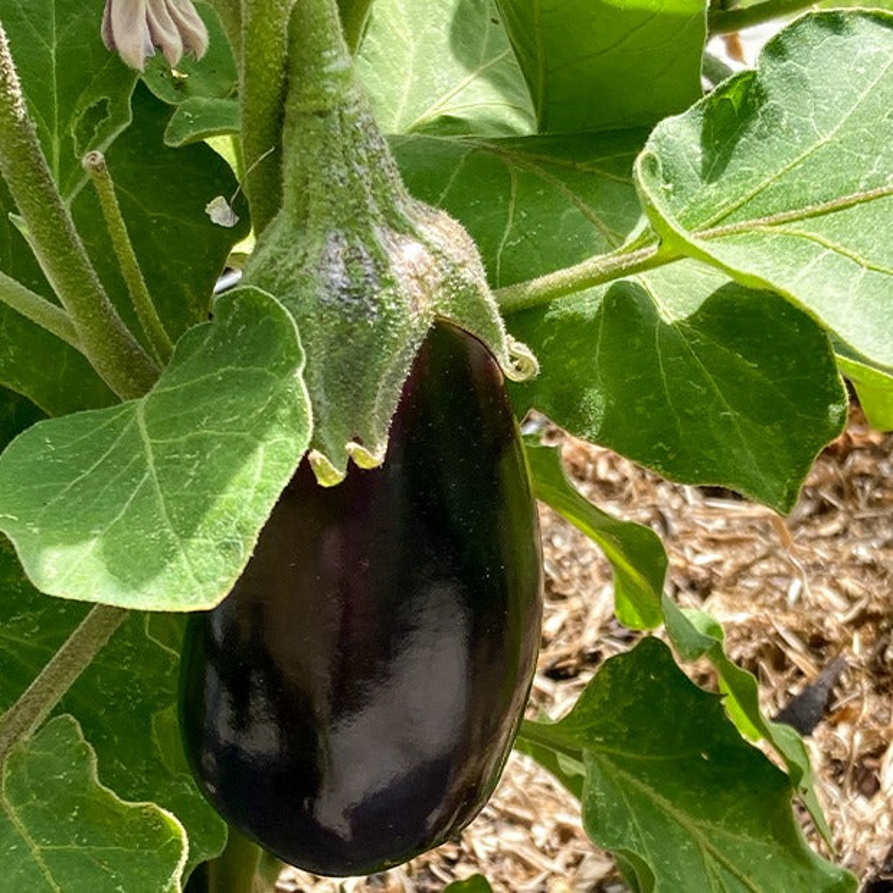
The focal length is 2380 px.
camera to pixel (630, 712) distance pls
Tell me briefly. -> Looks like 83.2 cm.
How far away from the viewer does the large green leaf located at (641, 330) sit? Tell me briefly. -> Estimated at 69.8 cm.
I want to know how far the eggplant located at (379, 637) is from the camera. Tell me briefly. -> 61.1 cm, roughly.
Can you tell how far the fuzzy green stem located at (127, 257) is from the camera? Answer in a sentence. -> It's 62.4 cm away.
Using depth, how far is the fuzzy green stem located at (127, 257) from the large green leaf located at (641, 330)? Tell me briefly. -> About 16.0 cm apart.
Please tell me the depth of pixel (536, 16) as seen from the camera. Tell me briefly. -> 70.3 cm, roughly.
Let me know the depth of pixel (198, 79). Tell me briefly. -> Close to 74.0 cm.
